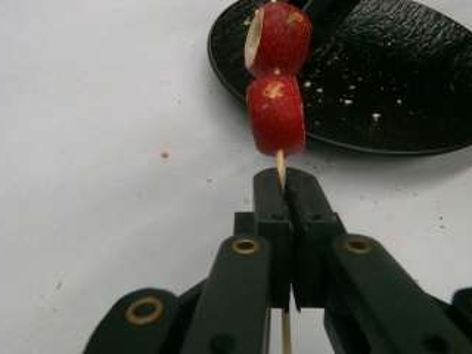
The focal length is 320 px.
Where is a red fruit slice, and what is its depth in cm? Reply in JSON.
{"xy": [280, 27], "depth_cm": 10.8}
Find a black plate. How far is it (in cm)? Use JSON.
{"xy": [407, 93], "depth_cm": 21.8}
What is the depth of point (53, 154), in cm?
18.3
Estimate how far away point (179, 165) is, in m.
0.182
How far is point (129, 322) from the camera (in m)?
0.054
